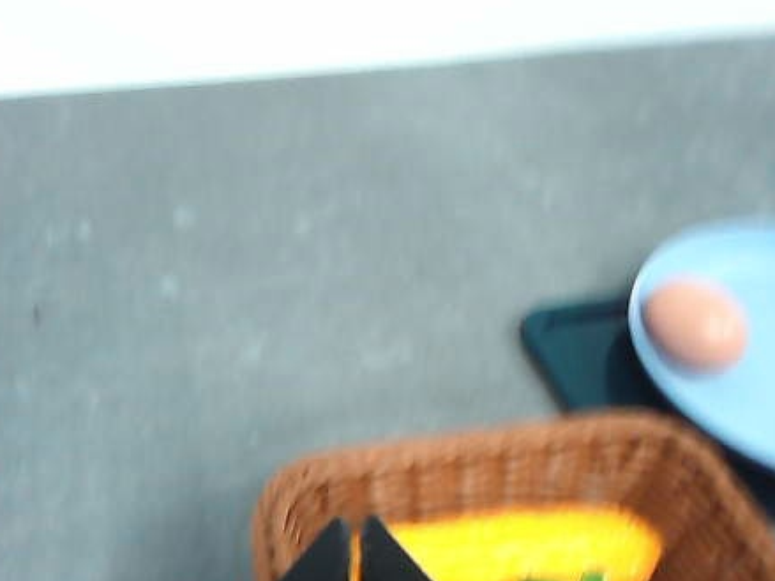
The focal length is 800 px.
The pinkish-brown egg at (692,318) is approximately 6.0 centimeters in width.
